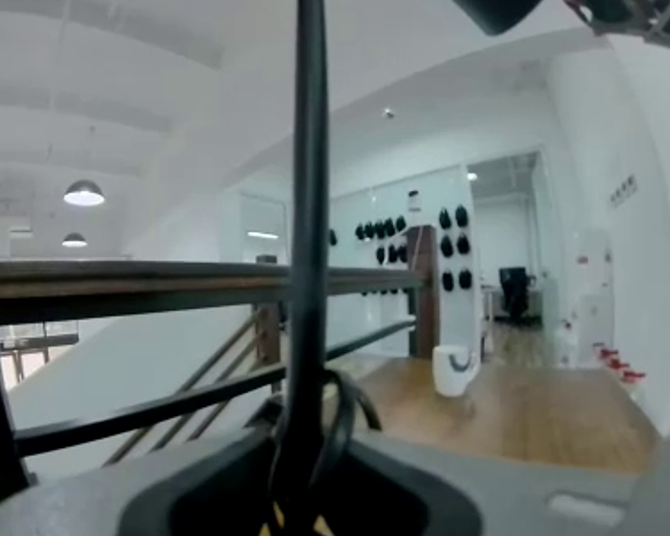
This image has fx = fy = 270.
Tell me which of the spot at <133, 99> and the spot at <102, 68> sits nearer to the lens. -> the spot at <102, 68>
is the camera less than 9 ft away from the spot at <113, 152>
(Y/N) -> N
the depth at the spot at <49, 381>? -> roughly 3.3 ft
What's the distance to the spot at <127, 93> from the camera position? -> roughly 9.1 ft
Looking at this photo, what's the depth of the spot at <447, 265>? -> roughly 11.8 ft
